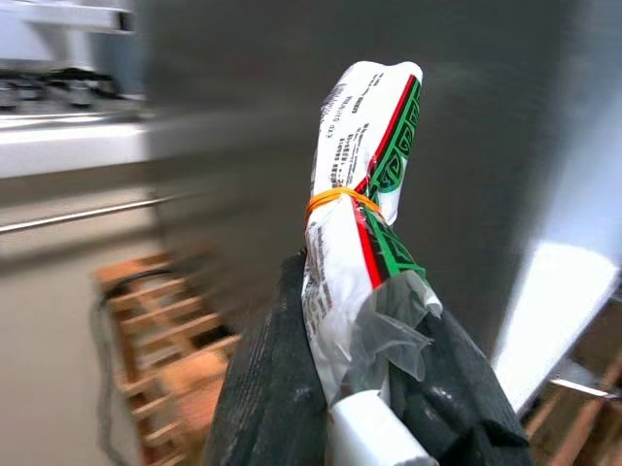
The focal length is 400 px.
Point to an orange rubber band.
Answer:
(319, 200)

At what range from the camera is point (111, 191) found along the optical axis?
0.474 metres

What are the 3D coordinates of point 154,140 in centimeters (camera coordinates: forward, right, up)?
(45.3, -18.3, 10.6)

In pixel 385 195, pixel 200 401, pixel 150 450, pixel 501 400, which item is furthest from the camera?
pixel 150 450

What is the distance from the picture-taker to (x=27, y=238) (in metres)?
0.434

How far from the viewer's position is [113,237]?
1.627 ft

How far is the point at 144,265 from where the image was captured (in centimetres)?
51.2

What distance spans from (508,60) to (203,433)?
304 mm

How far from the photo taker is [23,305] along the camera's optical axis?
0.459 meters

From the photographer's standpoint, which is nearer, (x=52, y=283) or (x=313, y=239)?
(x=313, y=239)

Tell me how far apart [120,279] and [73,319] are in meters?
0.087

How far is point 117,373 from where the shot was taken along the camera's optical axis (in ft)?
1.866

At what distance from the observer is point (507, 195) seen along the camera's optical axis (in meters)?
0.158

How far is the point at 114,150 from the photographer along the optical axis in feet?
1.487

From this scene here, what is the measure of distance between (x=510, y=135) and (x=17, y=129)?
493mm

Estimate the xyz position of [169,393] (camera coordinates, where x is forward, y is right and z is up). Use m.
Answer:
(0.331, -0.121, -0.135)

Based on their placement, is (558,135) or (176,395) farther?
(176,395)

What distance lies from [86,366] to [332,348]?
591 millimetres
